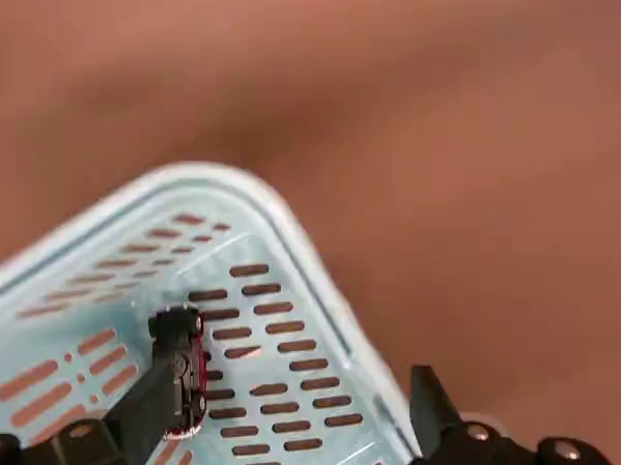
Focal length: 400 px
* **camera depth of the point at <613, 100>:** 37.9 centimetres
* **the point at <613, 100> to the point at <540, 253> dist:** 16.0 centimetres
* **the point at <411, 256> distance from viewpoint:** 38.7 centimetres
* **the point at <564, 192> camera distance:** 38.2 centimetres
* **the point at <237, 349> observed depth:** 37.1 centimetres
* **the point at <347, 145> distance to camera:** 38.5 centimetres
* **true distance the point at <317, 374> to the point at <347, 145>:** 21.7 centimetres
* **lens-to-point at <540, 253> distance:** 38.4 centimetres
